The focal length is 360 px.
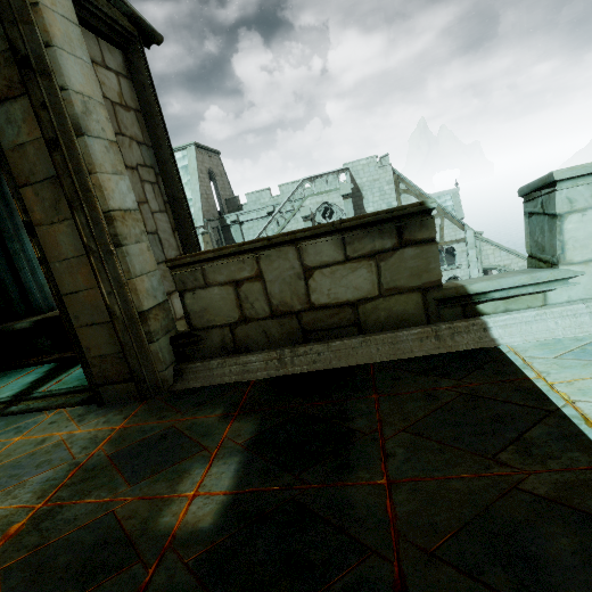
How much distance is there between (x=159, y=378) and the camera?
11.9ft

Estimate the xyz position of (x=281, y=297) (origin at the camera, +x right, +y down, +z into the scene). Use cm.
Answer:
(-15, 2, 353)

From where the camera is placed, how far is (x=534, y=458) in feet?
5.99

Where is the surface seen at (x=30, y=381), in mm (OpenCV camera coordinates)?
(-3712, 1202, 4911)

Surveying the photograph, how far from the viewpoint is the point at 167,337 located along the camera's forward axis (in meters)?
3.81

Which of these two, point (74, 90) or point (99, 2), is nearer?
point (74, 90)

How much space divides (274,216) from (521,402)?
1079 inches

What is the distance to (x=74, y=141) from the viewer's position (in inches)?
124

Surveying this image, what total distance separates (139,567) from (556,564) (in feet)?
5.78

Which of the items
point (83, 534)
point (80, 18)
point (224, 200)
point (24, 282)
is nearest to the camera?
point (83, 534)

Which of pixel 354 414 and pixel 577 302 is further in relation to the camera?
pixel 577 302

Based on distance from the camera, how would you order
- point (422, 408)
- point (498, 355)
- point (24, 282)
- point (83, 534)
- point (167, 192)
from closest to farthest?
point (83, 534), point (422, 408), point (498, 355), point (167, 192), point (24, 282)

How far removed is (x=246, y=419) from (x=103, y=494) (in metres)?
1.05

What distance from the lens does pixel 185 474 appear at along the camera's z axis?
7.47 feet

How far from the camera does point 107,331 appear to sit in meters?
3.43

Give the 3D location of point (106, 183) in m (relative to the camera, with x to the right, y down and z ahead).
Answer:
(-1.73, -1.01, 3.31)

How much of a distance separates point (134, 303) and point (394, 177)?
29.4 meters

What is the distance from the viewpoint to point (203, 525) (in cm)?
183

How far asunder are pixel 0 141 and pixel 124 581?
350 centimetres

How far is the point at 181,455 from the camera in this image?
2.48 meters

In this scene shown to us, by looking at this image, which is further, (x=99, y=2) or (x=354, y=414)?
(x=99, y=2)

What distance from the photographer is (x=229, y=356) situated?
3724 mm

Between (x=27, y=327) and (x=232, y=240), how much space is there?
2717cm
